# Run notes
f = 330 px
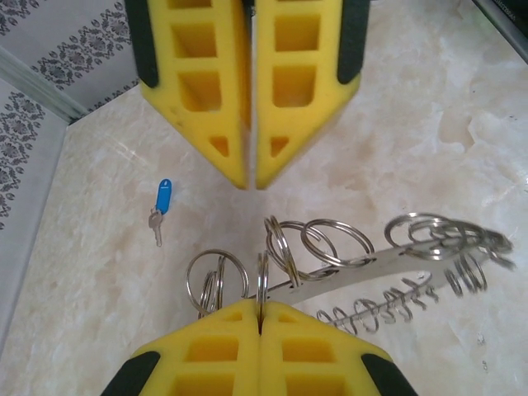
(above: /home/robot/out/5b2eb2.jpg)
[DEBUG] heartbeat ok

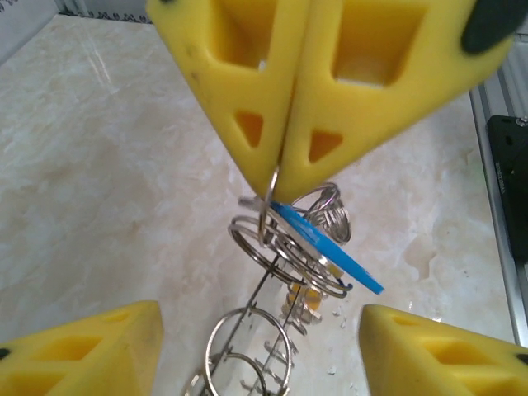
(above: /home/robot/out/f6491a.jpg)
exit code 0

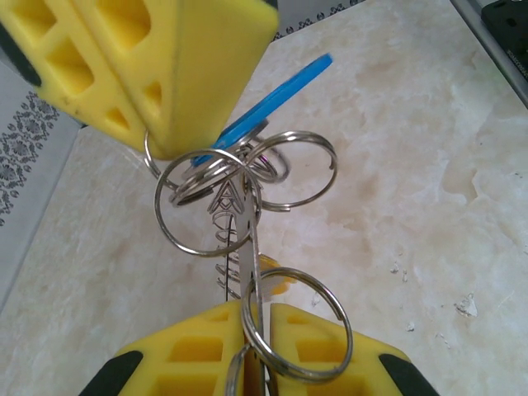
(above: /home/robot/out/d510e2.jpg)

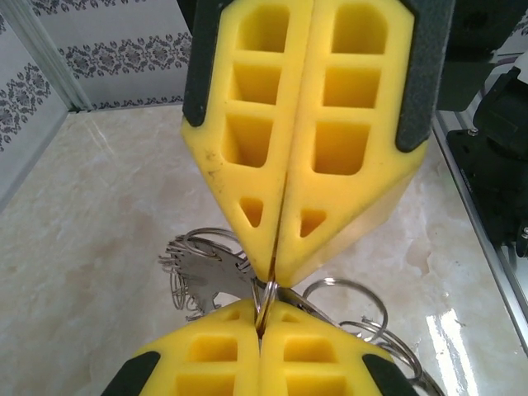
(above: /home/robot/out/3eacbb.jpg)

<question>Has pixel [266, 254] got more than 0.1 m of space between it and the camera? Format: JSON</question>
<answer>{"estimate": false}</answer>
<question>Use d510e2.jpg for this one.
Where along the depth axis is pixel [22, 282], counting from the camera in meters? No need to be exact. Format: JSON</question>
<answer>{"estimate_m": 0.50}</answer>
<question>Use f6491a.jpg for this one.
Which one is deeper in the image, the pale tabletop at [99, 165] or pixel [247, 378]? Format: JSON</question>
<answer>{"estimate": "pale tabletop at [99, 165]"}</answer>
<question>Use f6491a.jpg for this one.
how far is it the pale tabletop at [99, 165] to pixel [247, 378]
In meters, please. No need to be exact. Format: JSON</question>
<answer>{"estimate_m": 0.29}</answer>
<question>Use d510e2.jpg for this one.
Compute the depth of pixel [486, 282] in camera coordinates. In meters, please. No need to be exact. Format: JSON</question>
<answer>{"estimate_m": 0.24}</answer>
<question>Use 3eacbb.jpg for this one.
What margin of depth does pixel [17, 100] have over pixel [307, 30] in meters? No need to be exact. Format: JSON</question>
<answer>{"estimate_m": 0.55}</answer>
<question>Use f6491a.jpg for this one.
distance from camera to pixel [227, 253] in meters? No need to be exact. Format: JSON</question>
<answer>{"estimate_m": 0.32}</answer>
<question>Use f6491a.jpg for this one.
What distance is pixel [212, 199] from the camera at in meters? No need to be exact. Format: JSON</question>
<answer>{"estimate_m": 0.35}</answer>
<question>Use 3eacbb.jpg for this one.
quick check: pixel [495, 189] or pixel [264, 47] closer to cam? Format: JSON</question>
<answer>{"estimate": "pixel [264, 47]"}</answer>
